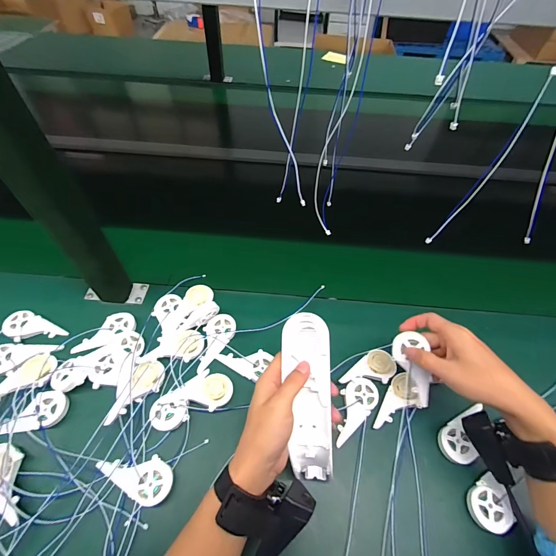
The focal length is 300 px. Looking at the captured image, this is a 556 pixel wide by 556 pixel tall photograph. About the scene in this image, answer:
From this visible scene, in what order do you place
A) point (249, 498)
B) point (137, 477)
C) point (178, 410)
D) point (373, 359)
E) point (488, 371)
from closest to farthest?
1. point (249, 498)
2. point (488, 371)
3. point (137, 477)
4. point (178, 410)
5. point (373, 359)

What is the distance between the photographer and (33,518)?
347 millimetres

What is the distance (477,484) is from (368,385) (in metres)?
0.161

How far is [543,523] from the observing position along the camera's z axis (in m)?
0.314

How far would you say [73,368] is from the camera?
0.435 m

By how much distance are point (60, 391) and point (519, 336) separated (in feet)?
2.754

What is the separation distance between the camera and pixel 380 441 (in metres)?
0.407

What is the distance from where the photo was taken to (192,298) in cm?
51.7

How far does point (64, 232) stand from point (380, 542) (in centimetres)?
52.7

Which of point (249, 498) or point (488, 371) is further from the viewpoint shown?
point (488, 371)

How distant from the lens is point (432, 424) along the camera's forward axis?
1.396 feet

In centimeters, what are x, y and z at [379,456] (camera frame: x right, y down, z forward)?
(12.9, 22.8, 39.9)

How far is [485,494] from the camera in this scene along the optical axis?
14.62 inches

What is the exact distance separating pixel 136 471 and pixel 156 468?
0.024 meters

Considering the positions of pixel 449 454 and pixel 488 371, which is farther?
pixel 449 454

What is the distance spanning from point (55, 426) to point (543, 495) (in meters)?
0.568

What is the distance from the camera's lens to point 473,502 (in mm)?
369

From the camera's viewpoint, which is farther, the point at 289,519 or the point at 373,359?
the point at 373,359

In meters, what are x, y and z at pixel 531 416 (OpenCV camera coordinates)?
(0.248, 0.135, 0.303)

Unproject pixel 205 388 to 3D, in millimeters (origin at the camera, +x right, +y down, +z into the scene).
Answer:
(-101, 153, 430)

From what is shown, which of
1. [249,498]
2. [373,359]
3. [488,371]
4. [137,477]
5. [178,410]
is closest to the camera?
[249,498]

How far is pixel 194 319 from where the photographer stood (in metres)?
0.483

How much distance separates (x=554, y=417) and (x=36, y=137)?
59.3cm
